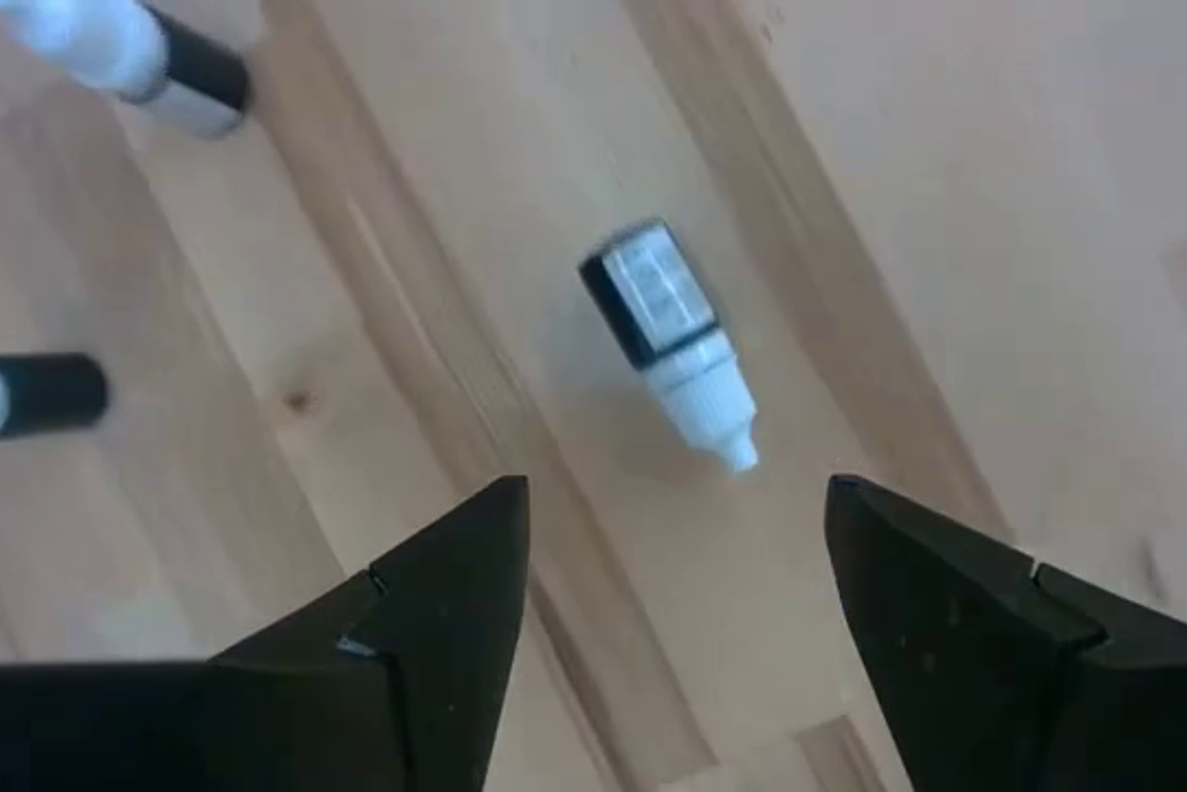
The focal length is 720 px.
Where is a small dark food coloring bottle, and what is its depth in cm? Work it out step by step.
Pixel: (1, 397)
Endpoints: (17, 355), (17, 436)
Apparent size = 436 - 355 = 81 px
Real size ≈ 1.7 cm
Depth = focal length · real size / apparent size = 720 · 1.7 / 81 = 15.1 cm
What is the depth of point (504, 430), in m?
0.153
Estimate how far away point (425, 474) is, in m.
0.157
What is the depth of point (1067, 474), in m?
0.134
